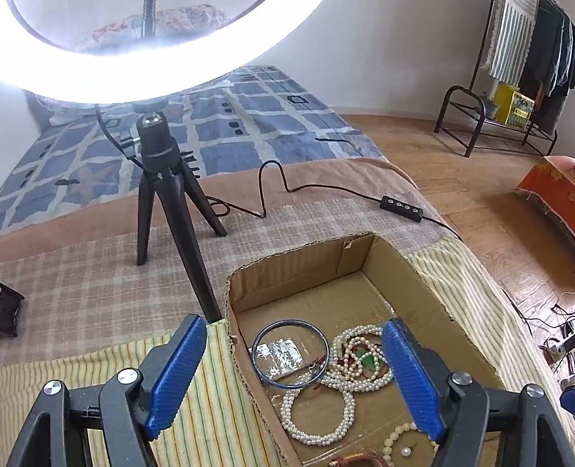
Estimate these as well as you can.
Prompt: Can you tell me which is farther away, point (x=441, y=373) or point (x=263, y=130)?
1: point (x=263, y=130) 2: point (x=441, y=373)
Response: 1

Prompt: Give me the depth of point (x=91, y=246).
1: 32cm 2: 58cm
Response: 1

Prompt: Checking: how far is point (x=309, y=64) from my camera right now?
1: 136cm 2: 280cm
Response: 1

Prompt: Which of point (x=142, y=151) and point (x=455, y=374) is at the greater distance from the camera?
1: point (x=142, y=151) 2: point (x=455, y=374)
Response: 1

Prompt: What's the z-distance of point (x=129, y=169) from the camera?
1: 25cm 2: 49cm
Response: 2

